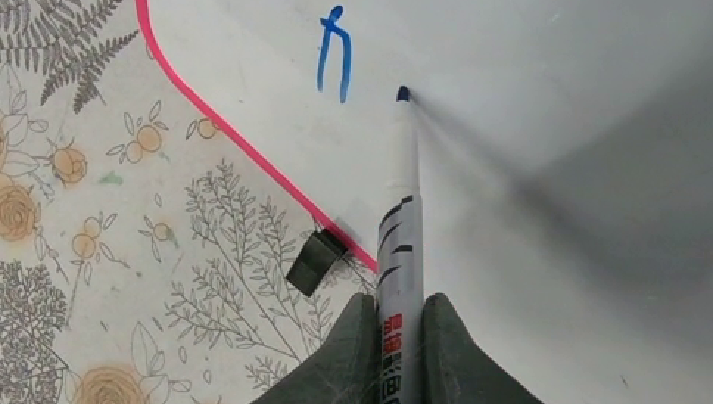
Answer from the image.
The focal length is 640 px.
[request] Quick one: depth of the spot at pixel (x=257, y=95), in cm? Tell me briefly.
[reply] The distance between the lens and the spot at pixel (x=257, y=95) is 22.8 cm.
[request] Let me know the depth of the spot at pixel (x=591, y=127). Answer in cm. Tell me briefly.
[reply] The spot at pixel (x=591, y=127) lies at roughly 13.4 cm from the camera.
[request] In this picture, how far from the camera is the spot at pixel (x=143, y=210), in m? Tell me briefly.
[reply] The camera is separated from the spot at pixel (x=143, y=210) by 0.302 m.
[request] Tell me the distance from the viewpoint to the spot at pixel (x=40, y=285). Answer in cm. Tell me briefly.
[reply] Looking through the camera, the spot at pixel (x=40, y=285) is about 31.8 cm away.
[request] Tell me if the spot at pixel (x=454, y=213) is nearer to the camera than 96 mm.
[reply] No.
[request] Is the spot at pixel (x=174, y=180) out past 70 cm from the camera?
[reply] No.
